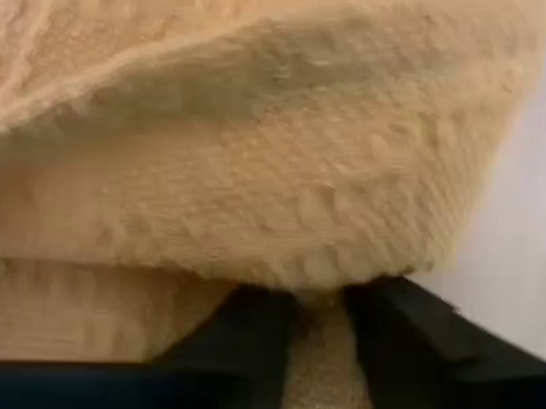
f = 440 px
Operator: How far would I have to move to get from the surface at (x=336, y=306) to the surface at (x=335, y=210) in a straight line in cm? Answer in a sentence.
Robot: The 3D distance between the surface at (x=336, y=306) and the surface at (x=335, y=210) comes to 2.0 centimetres.
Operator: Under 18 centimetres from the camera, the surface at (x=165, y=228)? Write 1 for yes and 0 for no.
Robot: 1
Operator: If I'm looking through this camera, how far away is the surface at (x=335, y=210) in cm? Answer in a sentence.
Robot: The distance from the camera to the surface at (x=335, y=210) comes out to 8.5 centimetres.
